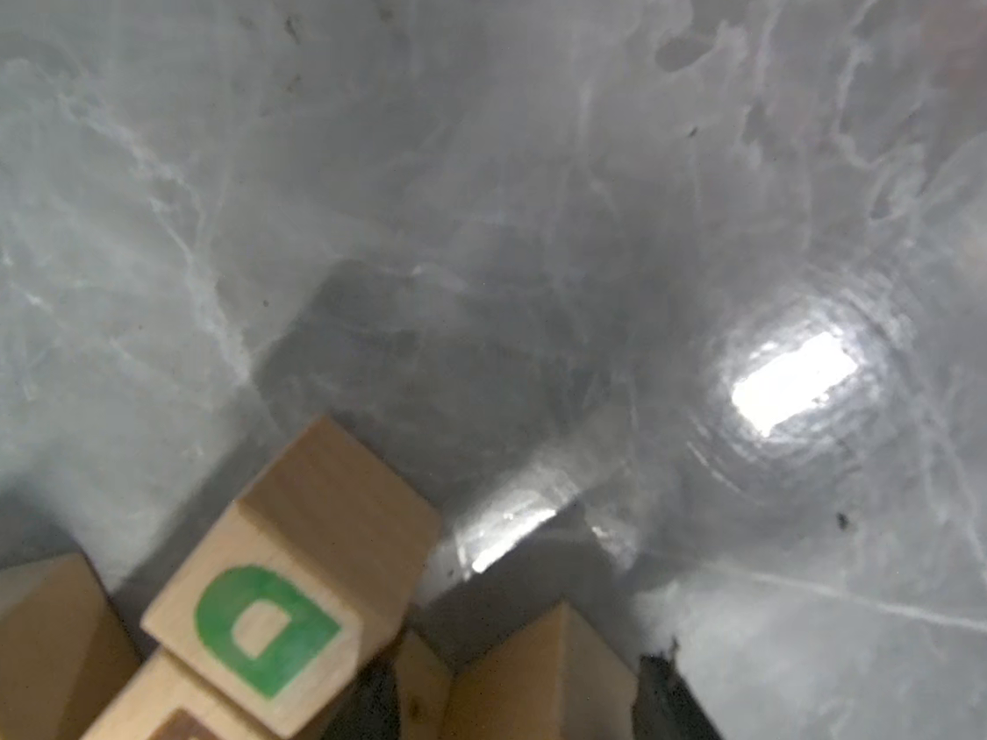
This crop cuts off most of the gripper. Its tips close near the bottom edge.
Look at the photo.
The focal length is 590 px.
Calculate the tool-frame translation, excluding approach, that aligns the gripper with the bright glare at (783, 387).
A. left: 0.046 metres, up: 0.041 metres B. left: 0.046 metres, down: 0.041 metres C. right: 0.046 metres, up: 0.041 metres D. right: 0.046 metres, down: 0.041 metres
C. right: 0.046 metres, up: 0.041 metres
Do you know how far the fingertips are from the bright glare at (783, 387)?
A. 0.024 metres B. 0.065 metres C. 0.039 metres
B. 0.065 metres
